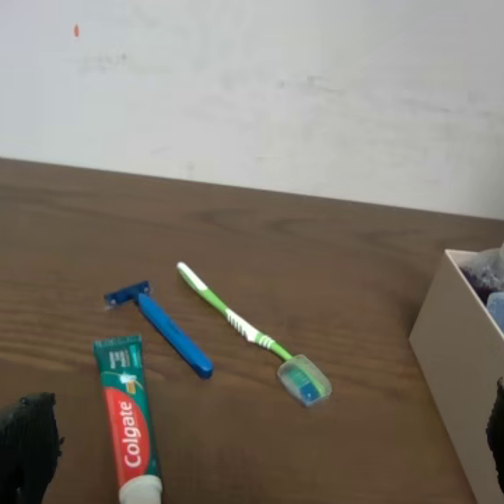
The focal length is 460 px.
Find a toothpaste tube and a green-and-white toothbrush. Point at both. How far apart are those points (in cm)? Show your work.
Toothpaste tube: at (116, 352), depth ≈ 31.9 cm
Green-and-white toothbrush: at (307, 384), depth ≈ 31.6 cm
Offset in the image plane ≈ 13.5 cm
Depth offset = 31.9 - 31.6 = 0.3 cm
Distance = √(offset in the image plane² + depth offset²) = √(13.5² + 0.3²) = 13.5 cm
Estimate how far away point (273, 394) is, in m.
0.32
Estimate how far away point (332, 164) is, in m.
0.61
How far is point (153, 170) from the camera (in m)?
0.61
